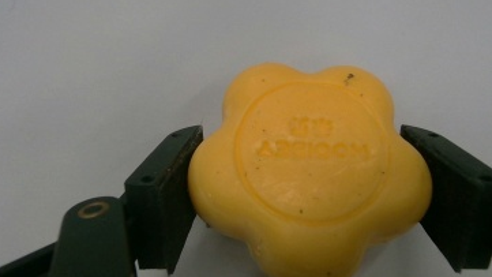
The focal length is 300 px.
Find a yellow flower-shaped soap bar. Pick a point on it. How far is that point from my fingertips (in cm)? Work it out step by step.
Where the fingertips would meet: at (295, 148), depth ~ 11.4 cm
Yellow flower-shaped soap bar: at (311, 179), depth ~ 6.6 cm
Ahead = object depth - fingertip depth = 6.6 - 11.4 = -4.8 cm
Right of the fingertips ~ 0.0 cm
Down from the fingertips ~ 0.4 cm
Straight-line distance = sqrt(ahead**2 + right**2 + down**2) = sqrt((-4.8)**2 + 0.0**2 + 0.4**2) = 4.8 cm
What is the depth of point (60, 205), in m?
0.109
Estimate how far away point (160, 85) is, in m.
0.124
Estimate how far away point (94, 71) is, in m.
0.127
